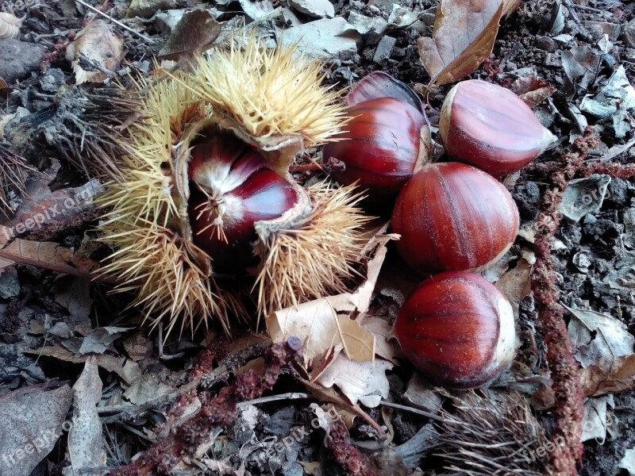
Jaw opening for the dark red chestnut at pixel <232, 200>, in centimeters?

Roughly 3.3 centimeters.

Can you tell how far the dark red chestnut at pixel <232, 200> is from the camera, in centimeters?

Somewhere near 17.7 centimeters.

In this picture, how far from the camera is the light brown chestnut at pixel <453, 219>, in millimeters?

I'd say 189 millimeters.

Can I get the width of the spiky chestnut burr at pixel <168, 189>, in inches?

Around 2.8 inches, I'd say.

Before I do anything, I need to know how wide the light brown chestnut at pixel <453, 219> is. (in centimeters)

That'd be about 3.1 centimeters.

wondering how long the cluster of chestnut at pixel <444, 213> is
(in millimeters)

Probably 79 millimeters.

